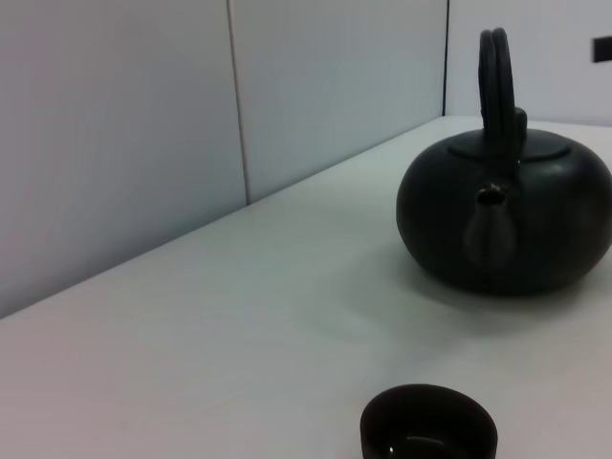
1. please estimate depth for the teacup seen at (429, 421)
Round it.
24 centimetres
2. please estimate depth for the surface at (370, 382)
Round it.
29 centimetres
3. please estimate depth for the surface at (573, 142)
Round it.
35 centimetres
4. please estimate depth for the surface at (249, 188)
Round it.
55 centimetres
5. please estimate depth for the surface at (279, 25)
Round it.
53 centimetres
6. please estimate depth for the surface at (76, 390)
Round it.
31 centimetres
